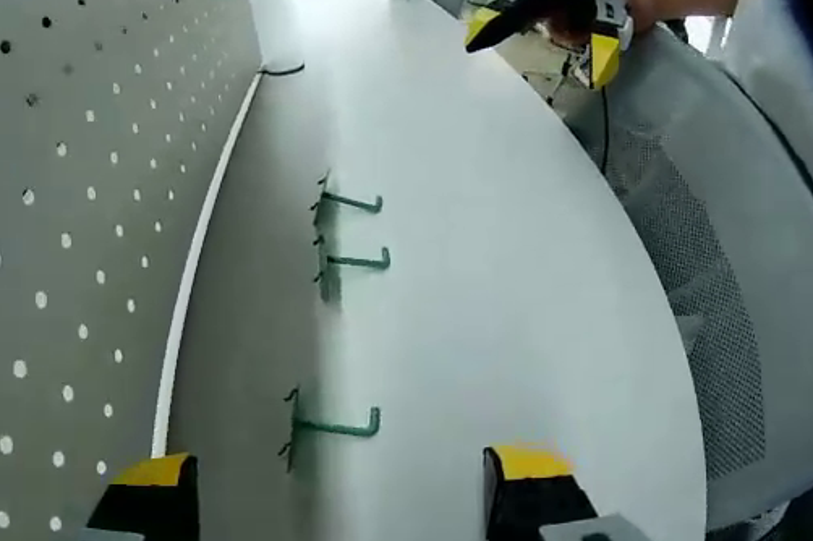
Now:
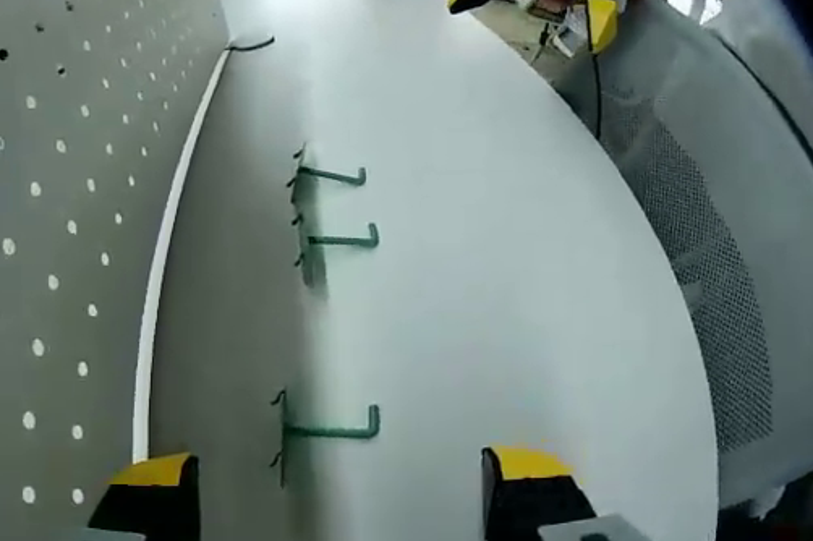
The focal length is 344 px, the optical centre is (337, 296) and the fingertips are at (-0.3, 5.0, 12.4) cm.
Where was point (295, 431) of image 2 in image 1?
[304, 425]
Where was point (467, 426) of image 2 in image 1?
[466, 430]
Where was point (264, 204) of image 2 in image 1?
[288, 227]
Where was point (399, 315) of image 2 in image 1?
[406, 329]
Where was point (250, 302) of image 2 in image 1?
[271, 312]
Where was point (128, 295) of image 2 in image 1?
[141, 315]
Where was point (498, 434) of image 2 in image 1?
[497, 438]
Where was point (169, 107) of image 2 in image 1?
[205, 129]
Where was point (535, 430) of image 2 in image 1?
[530, 438]
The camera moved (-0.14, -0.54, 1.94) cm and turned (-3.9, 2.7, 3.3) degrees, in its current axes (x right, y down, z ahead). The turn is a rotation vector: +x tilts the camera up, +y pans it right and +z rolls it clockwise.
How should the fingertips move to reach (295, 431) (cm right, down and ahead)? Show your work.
Same point in image 1: (304, 425)
Lens distortion: small
Without the rotation = (304, 425) rotated by (3.9, -2.7, -3.3) degrees = (295, 402)
Shift in y = 402 - 431 = -29 px
Pixels from centre = 402 - 296 = 106 px
Depth = (focal length * move down - pixels from centre * move ahead) / shift = (344 * (-0.54) - 106 * 1.94) / (-29) = (-185.76 - 205.64) / (-29) = -391.4 / (-29) = 13.5 cm
Right of the camera ≈ -1.8 cm
Down from the camera ≈ 5.6 cm
Offset = (right, down, depth) - fingertips = (-1.8, 5.6, 13.5) - (-0.3, 5.0, 12.4) = (-1.5, 0.6, 1.1) cm
Is that point where the fingertips would close? maybe
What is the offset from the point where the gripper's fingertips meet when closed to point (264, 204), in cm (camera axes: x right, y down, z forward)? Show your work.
Same point in image 1: (288, 227)
Lens distortion: small
Without the rotation = (288, 227) rotated by (3.9, -2.7, -3.3) degrees = (266, 205)
Shift in x = 266 - 264 = 2 px, too small to triangulate
Depth ≈ 20.2 cm
Right of the camera ≈ -4.5 cm
Down from the camera ≈ -5.6 cm
Offset = (right, down, depth) - fingertips = (-4.5, -5.6, 20.2) - (-0.3, 5.0, 12.4) = (-4.2, -10.6, 7.8) cm
Is that point where the fingertips would close? no
